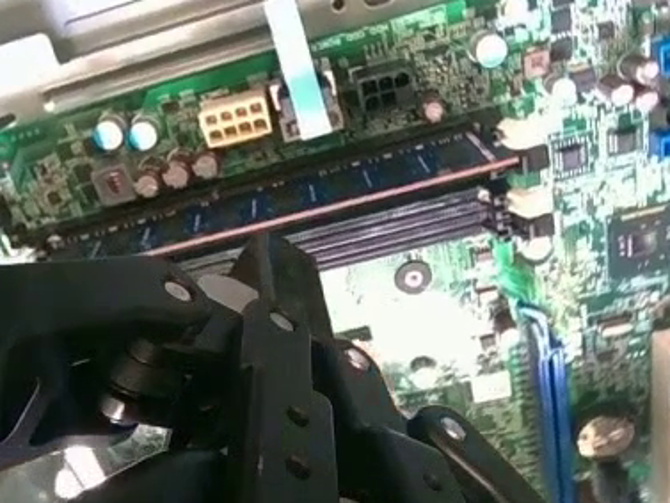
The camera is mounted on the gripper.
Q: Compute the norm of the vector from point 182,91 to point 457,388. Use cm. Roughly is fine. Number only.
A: 14
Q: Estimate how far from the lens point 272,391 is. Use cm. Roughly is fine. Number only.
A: 9
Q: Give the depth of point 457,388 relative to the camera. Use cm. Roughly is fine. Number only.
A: 25
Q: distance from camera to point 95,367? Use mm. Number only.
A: 102
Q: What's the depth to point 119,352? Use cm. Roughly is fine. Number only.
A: 10
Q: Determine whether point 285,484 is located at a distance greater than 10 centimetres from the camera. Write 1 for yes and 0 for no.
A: 0
